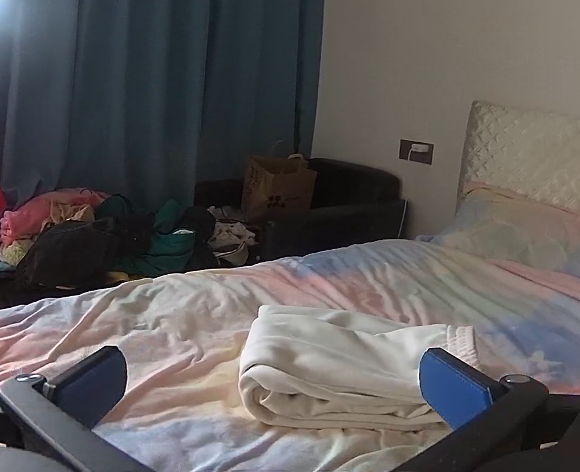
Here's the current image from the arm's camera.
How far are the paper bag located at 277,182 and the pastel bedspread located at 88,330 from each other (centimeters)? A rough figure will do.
136 cm
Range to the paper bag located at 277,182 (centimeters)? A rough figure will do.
196 cm
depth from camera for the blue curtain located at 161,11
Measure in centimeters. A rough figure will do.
170 cm
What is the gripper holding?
Nothing; its jaws are open
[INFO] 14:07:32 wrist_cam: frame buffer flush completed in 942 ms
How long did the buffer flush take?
942 ms
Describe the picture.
An open gripper is over a bed with a pastel cover and a folded white garment, with a dark armchair, a paper bag, piled clothes and a blue curtain behind.
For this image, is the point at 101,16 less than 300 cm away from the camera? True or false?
True
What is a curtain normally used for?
It is normally used to cover a window for privacy and to block light.
